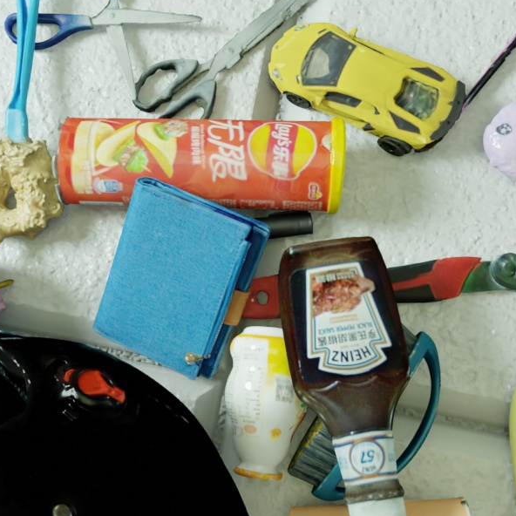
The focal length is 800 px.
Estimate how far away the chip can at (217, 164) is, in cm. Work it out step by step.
Opposite edges: (54, 164), (343, 166)
Physical span across the view ~ 22.2 cm
Apparent span = sqrt((343 - 54)**2 + (166 - 164)**2) = 289 px
Distance from the camera = focal length * physical span / apparent span = 800 * 22.2 / 289 = 61.5 cm
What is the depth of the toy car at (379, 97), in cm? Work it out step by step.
Opposite edges: (277, 41), (451, 128)
Physical span across the view ~ 15.1 cm
Apparent span = sqrt((451 - 277)**2 + (128 - 41)**2) = 195 px
Distance from the camera = focal length * physical span / apparent span = 800 * 15.1 / 195 = 61.9 cm
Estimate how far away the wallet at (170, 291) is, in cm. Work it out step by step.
Opposite edges: (207, 200), (149, 359)
Physical span across the view ~ 12.6 cm
Apparent span = sqrt((207 - 149)**2 + (359 - 200)**2) = 169 px
Distance from the camera = focal length * physical span / apparent span = 800 * 12.6 / 169 = 59.6 cm
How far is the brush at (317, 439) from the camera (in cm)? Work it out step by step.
Opposite edges: (294, 477), (433, 340)
Physical span across the view ~ 14.2 cm
Apparent span = sqrt((433 - 294)**2 + (477 - 340)**2) = 195 px
Distance from the camera = focal length * physical span / apparent span = 800 * 14.2 / 195 = 58.3 cm
